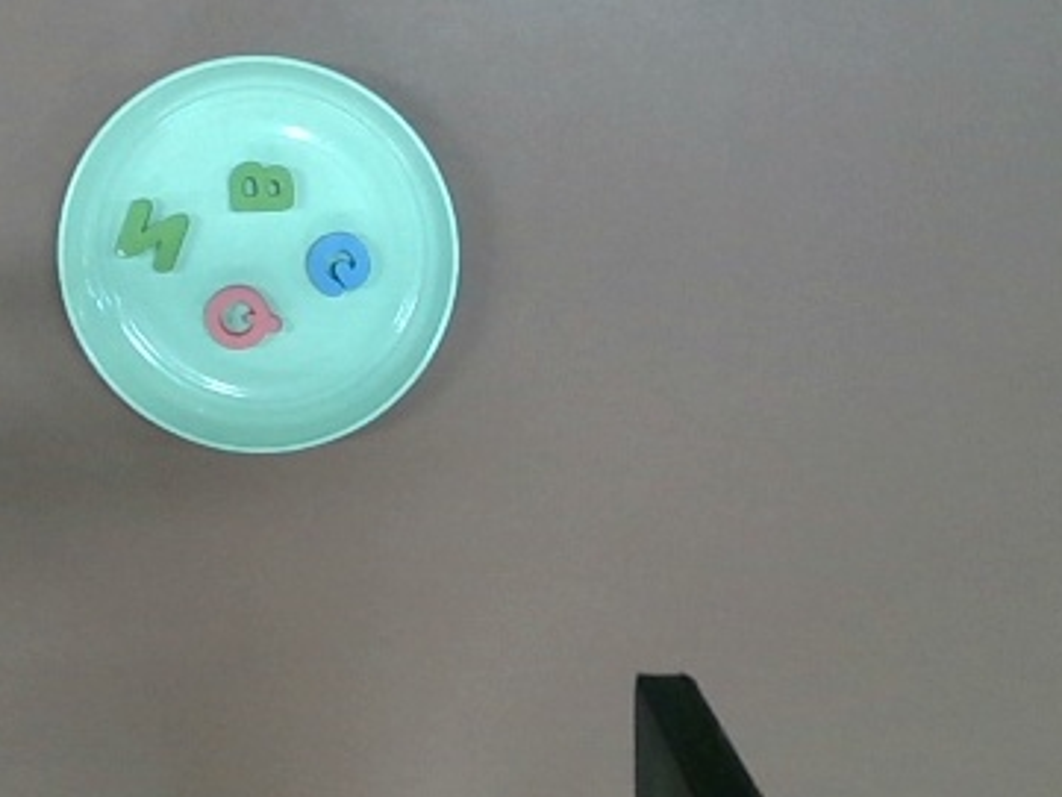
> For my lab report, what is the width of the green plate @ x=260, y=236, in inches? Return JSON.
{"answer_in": 7.8}
